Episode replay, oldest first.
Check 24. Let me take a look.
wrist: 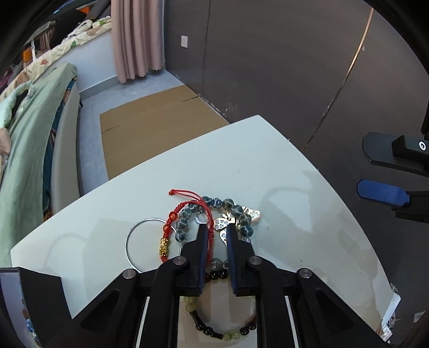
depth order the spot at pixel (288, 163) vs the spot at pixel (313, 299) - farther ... the spot at pixel (288, 163)
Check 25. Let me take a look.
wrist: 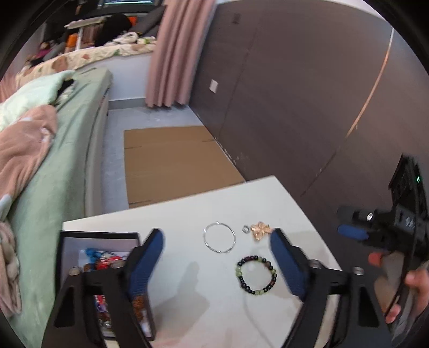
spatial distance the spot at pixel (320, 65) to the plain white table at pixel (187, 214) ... 0.76 m
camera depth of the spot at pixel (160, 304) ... 0.16 m
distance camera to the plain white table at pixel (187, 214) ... 0.26 m
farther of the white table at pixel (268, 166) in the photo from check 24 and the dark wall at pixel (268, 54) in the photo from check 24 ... the dark wall
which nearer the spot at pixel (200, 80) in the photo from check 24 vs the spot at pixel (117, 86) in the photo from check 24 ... the spot at pixel (200, 80) in the photo from check 24
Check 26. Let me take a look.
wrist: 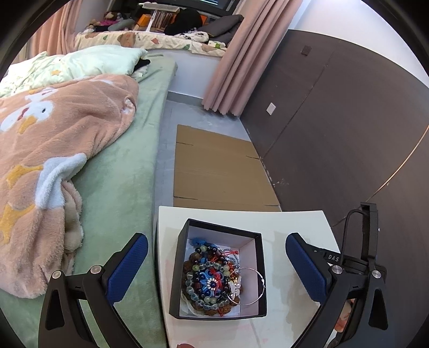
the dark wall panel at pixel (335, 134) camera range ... 0.69 m
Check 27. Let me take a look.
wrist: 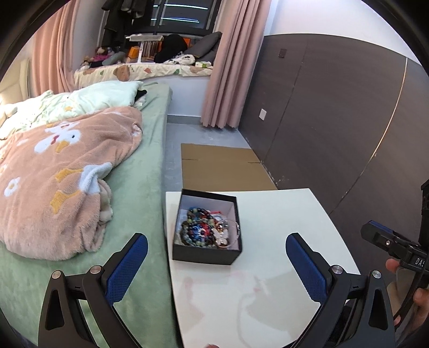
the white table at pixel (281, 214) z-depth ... 0.39 m
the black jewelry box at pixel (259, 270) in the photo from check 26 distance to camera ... 0.19 m
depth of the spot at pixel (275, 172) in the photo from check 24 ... 0.17 m
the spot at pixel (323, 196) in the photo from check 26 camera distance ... 0.75 m
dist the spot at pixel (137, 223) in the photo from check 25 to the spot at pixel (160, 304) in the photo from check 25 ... 0.12 m
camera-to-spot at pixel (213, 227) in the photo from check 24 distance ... 0.14 m
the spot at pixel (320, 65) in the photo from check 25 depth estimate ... 0.44 m
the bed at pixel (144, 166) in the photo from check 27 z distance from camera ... 0.42 m
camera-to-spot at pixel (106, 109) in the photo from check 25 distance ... 0.94 m
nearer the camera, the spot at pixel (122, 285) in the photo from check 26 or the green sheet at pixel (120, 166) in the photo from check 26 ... the spot at pixel (122, 285) in the photo from check 26
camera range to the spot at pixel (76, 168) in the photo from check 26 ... 0.18 m
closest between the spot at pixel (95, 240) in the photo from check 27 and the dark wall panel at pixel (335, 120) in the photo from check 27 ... the spot at pixel (95, 240) in the photo from check 27
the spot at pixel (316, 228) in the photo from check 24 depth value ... 0.14 m
